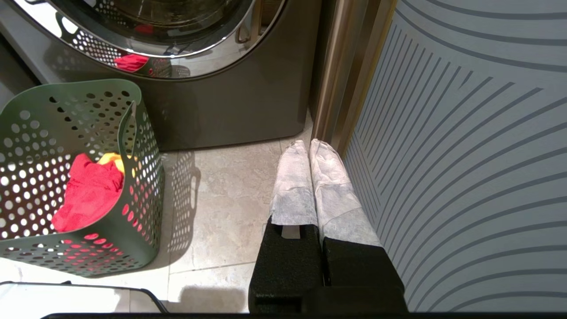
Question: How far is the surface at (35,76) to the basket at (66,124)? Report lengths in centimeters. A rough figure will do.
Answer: 14cm

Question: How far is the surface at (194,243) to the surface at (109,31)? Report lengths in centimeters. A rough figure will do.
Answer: 52cm

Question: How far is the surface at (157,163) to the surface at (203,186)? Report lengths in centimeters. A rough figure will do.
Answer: 16cm

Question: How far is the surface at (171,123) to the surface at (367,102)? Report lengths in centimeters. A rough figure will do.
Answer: 61cm

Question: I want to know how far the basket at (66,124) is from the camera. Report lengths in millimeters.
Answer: 700mm

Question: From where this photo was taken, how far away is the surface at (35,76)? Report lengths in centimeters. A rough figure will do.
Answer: 70cm

